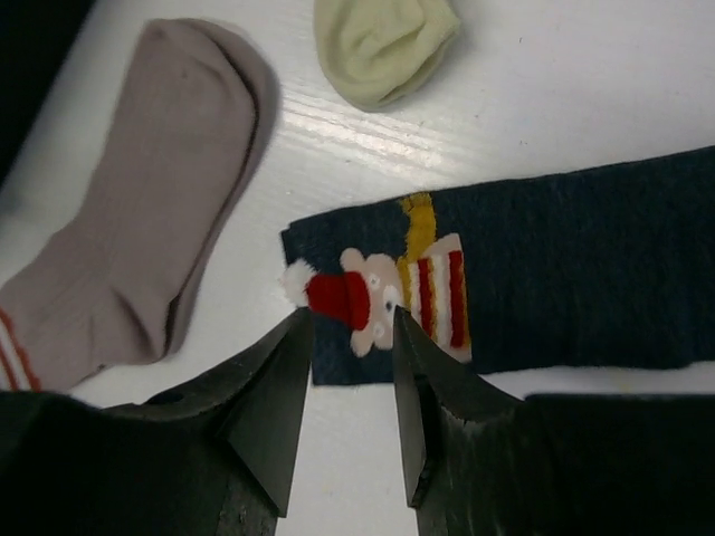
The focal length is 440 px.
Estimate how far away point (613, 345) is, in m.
0.168
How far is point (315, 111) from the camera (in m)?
0.202
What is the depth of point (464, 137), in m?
0.185
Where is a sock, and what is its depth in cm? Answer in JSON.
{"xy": [582, 268], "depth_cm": 16.8}
